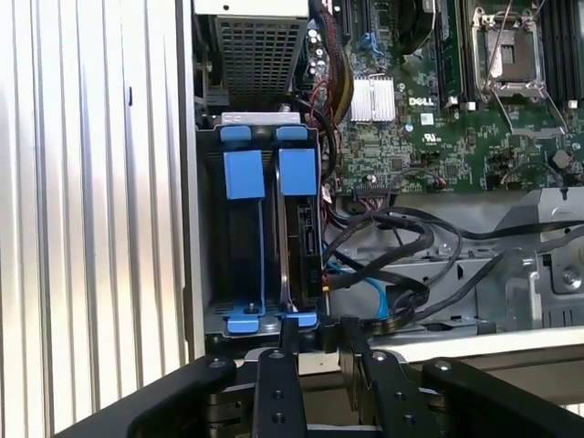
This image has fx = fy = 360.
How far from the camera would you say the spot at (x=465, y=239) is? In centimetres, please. 36.0 centimetres
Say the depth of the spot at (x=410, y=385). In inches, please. 3.4 inches
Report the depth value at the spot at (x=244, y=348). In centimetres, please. 19.1 centimetres
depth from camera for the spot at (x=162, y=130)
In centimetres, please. 35.0 centimetres
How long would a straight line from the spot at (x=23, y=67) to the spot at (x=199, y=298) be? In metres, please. 0.310 metres
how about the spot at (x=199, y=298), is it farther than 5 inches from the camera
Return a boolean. True
